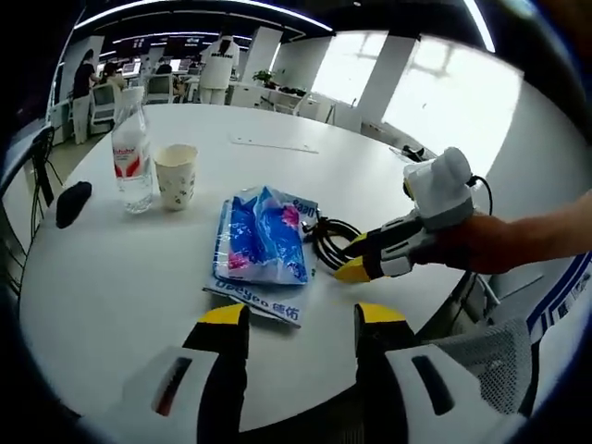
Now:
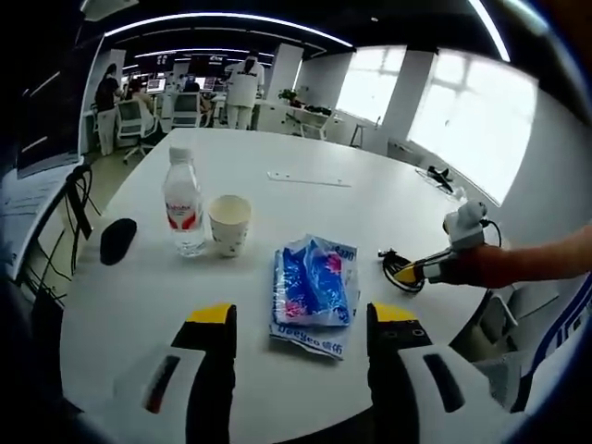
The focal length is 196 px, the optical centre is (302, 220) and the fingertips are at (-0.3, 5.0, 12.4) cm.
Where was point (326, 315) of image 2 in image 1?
[274, 267]
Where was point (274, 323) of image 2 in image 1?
[212, 276]
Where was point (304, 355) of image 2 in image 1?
[251, 320]
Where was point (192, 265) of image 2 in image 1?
[139, 220]
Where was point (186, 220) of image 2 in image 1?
[130, 165]
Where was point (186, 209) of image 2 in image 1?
[130, 152]
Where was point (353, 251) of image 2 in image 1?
[314, 206]
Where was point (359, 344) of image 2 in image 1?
[321, 310]
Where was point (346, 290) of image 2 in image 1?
[303, 247]
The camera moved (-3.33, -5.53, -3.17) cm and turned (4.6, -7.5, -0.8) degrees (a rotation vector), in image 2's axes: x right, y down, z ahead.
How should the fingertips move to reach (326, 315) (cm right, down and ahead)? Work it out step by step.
In image 1: (274, 267)
Lens distortion: too large to triangulate
Estimated depth: about 21.8 cm
Right of the camera: about 3.0 cm
Down from the camera: about 11.6 cm
Offset = (right, down, depth) - fingertips = (3.0, 11.6, 21.8) - (-0.3, 5.0, 12.4) = (3.3, 6.6, 9.4) cm
Between the fingers? no
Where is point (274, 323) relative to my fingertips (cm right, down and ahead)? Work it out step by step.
In image 1: (212, 276)
Lens distortion: too large to triangulate
Estimated depth: about 21.8 cm
Right of the camera: about -3.5 cm
Down from the camera: about 12.8 cm
Offset = (right, down, depth) - fingertips = (-3.5, 12.8, 21.8) - (-0.3, 5.0, 12.4) = (-3.2, 7.8, 9.4) cm
Between the fingers? no
